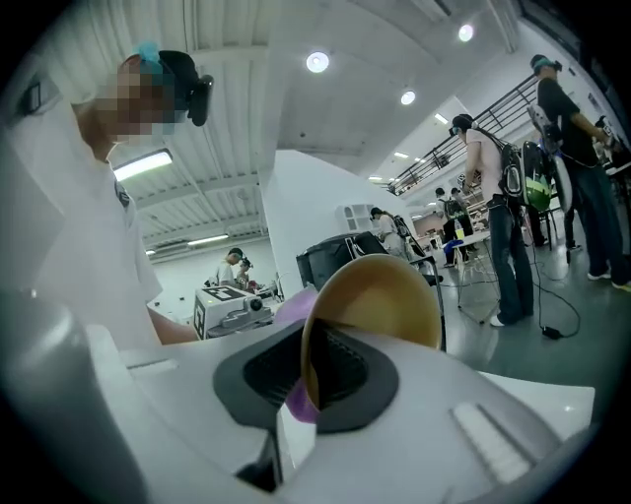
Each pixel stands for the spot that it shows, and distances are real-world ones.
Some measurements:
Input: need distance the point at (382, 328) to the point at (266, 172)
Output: 7.6 feet.
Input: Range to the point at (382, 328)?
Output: 0.4 feet.
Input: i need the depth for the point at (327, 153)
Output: 18.3 feet.
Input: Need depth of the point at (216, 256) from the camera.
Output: 14.3 feet.
